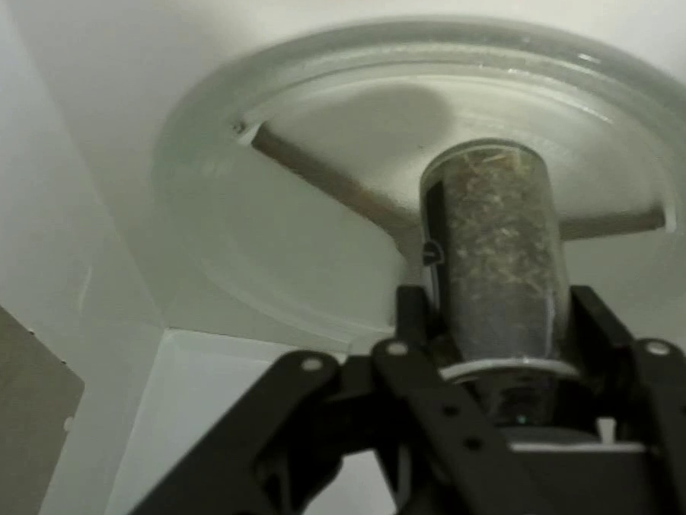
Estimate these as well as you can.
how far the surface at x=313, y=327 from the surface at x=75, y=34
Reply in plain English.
Best guess: 24.2 cm.

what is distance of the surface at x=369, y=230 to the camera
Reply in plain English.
The depth is 28.8 cm.

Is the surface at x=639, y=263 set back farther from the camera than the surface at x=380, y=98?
Yes

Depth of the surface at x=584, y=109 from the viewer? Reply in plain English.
Approximately 19.9 cm.

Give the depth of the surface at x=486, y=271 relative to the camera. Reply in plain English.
The camera is 15.2 cm from the surface at x=486, y=271.

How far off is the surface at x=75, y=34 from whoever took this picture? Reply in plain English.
Around 20.1 cm.

